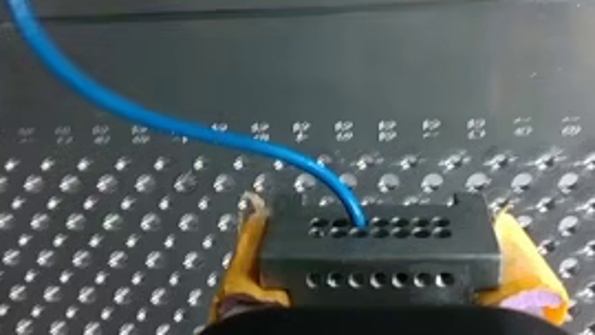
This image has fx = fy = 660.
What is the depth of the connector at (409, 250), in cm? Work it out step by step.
True size ≈ 4.2 cm
Endpoints: (261, 250), (499, 250)
Size in pixels = 499 − 261 = 238 px
Distance = focal length × true size / size in pixels = 660 × 4.2 / 238 = 11.6 cm
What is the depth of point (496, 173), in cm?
29.5
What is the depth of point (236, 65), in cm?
30.3
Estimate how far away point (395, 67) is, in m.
0.29
